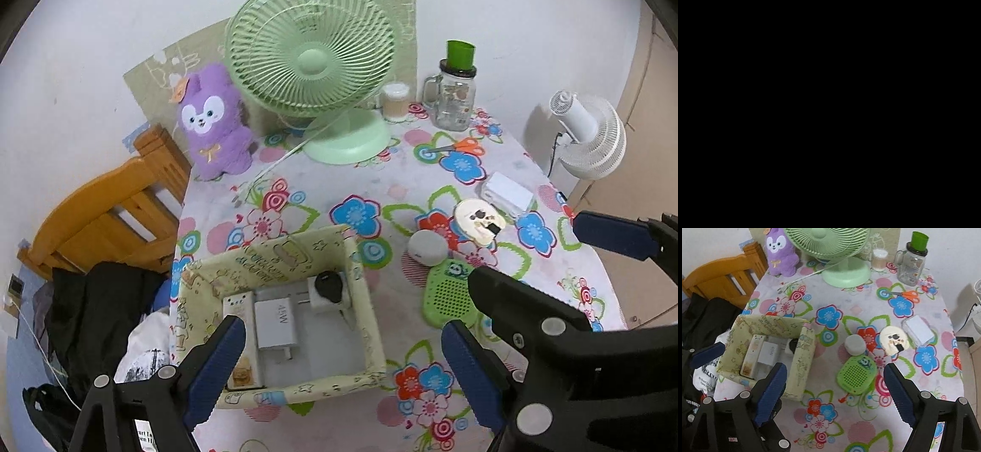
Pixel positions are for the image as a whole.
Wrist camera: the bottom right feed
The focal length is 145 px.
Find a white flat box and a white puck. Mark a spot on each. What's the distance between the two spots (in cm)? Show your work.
White flat box: at (919, 329), depth ≈ 32.0 cm
White puck: at (855, 345), depth ≈ 32.4 cm
Difference in the image plane ≈ 16.9 cm
Depth difference = 32.4 − 32.0 = 0.4 cm
Total distance = √(difference in the image plane² + depth difference²) = √(16.9² + 0.4²) = 16.9 cm
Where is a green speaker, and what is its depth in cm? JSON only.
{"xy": [857, 373], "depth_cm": 30.4}
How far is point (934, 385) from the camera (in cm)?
26.8
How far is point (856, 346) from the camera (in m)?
0.323
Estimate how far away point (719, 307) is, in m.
0.730
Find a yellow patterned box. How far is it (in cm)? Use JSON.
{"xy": [800, 360], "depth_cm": 25.3}
